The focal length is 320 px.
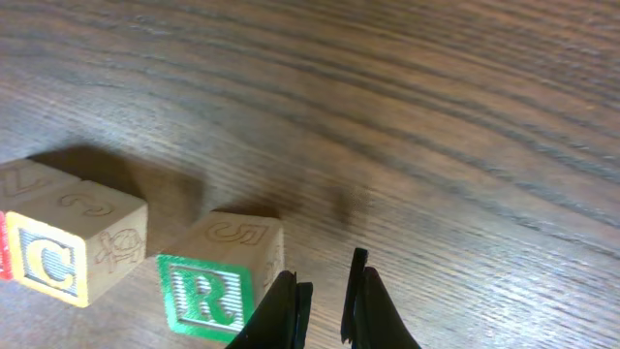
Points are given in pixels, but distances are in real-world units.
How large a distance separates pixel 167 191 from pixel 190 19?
2.44 inches

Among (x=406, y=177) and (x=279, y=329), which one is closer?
(x=279, y=329)

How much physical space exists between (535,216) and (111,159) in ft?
0.488

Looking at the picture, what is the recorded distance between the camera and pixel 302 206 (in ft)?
0.361

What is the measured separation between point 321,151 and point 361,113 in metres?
0.018

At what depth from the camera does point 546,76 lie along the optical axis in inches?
3.24

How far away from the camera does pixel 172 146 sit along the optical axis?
0.372ft

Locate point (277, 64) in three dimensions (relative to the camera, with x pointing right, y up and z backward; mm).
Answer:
(-9, 33, -96)

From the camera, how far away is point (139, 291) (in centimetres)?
14.2

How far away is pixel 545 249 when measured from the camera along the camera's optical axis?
0.097 meters

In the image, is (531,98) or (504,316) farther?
(504,316)

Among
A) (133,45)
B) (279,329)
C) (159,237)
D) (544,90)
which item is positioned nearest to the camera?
(279,329)

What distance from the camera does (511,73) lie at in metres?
0.084

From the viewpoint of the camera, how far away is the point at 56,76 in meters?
0.114

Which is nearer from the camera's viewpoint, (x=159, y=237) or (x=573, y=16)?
(x=573, y=16)

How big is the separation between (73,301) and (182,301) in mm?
44

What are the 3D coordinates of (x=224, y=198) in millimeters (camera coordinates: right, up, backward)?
(-31, -9, -116)

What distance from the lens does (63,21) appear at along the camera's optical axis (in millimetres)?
107

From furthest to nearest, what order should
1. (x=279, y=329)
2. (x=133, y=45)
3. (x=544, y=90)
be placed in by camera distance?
(x=133, y=45) > (x=544, y=90) > (x=279, y=329)

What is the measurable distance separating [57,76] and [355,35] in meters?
0.108

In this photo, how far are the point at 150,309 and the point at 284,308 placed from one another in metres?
0.107

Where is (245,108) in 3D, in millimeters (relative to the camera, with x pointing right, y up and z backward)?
(-20, 21, -103)

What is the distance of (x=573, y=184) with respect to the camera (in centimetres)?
8.9
